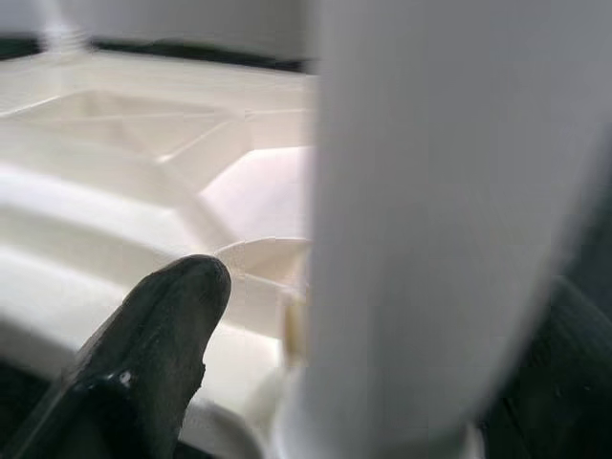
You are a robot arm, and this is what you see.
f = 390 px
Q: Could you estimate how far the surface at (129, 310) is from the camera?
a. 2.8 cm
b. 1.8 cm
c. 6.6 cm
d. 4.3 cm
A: c
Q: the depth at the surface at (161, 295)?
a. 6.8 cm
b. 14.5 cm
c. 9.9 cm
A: a
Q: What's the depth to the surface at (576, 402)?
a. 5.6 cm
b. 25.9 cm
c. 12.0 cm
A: a
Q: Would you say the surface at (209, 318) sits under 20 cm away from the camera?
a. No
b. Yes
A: b
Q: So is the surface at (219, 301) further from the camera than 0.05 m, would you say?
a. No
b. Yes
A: b
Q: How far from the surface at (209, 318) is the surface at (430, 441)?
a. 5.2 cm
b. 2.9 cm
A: a
